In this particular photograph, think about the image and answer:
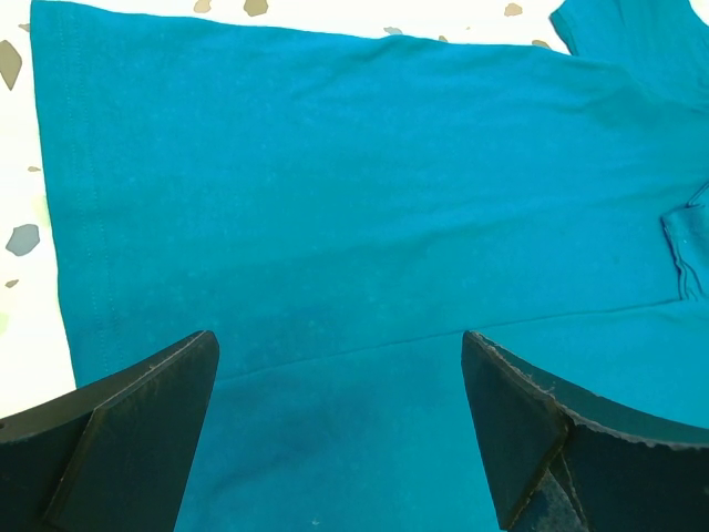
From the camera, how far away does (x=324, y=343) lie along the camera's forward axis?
0.226 meters

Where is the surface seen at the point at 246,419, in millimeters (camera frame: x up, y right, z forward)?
(-71, -55, 204)

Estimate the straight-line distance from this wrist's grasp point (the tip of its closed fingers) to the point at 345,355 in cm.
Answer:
8.2

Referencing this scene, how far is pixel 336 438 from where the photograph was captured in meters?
0.216

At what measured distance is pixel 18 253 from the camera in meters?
0.193

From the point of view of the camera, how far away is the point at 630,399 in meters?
0.280

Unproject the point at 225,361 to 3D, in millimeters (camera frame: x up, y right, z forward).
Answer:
(-45, -66, 209)

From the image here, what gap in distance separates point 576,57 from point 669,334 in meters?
0.221

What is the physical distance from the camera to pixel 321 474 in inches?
8.28

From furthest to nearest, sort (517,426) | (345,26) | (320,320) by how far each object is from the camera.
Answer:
(345,26) > (320,320) > (517,426)

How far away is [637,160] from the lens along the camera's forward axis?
334 mm

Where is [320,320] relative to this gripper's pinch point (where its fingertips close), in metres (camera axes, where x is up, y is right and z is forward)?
(-0.003, -0.013, 0.080)

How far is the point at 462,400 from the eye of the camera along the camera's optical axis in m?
0.242

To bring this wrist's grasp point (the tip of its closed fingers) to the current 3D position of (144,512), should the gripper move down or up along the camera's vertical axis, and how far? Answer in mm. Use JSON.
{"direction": "down", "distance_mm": 31}

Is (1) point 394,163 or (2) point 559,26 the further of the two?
(2) point 559,26

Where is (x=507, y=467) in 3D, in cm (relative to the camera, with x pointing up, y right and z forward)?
(-4.8, 3.5, 10.4)

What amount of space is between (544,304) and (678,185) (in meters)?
0.177

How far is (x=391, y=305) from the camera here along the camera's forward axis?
0.242 m

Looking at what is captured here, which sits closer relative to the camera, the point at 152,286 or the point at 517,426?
the point at 517,426

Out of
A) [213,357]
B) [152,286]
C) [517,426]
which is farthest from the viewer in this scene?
[152,286]

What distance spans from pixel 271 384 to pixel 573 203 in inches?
9.32

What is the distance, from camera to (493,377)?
0.114 meters

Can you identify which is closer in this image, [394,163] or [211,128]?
[211,128]

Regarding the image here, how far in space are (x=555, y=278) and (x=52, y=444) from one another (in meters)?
0.279

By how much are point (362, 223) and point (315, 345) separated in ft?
0.243

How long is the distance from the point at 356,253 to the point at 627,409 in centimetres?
17.2

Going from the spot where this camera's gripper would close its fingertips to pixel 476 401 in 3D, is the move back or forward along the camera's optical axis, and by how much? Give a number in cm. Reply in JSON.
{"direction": "back", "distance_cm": 1.9}
